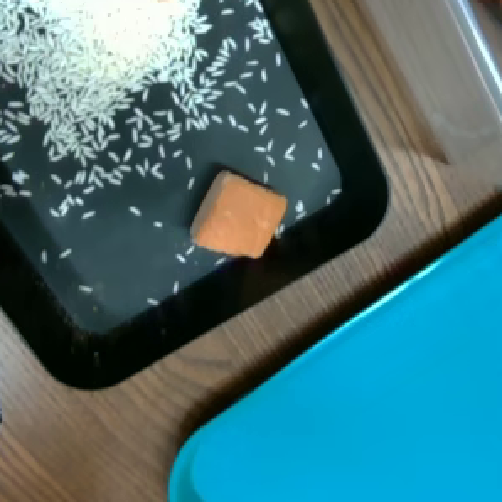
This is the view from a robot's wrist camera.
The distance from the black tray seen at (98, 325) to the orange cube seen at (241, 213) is 0.101 m.
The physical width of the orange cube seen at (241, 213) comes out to 0.040 m.
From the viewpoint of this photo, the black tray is 0.293 m away.
